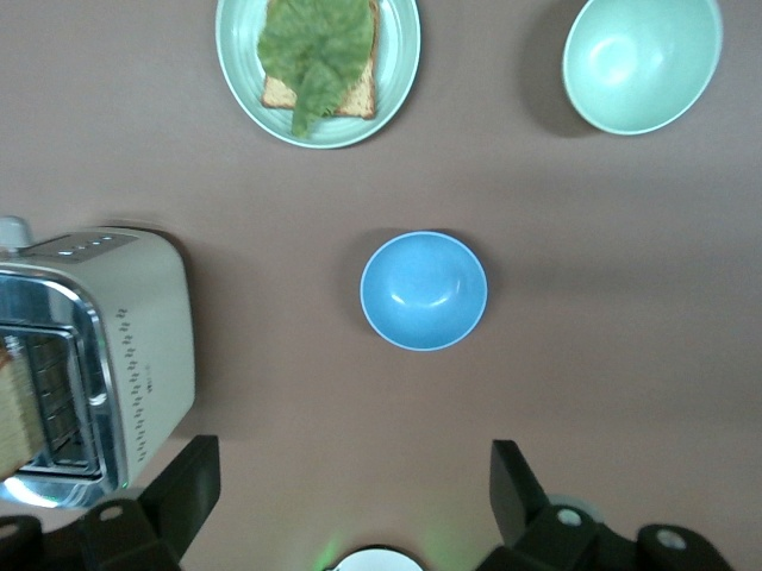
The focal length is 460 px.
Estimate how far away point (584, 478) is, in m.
0.625
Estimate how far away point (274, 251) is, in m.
0.543
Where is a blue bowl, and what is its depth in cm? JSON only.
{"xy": [424, 290], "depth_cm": 54.3}
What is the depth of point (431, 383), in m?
0.590
